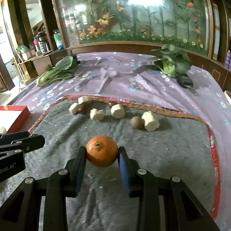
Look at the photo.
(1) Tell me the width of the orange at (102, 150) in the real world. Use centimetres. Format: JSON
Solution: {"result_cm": 3.2}
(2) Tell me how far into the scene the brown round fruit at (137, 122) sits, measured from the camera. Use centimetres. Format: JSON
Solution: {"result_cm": 19.7}
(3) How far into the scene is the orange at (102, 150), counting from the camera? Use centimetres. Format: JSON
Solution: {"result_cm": 10.5}
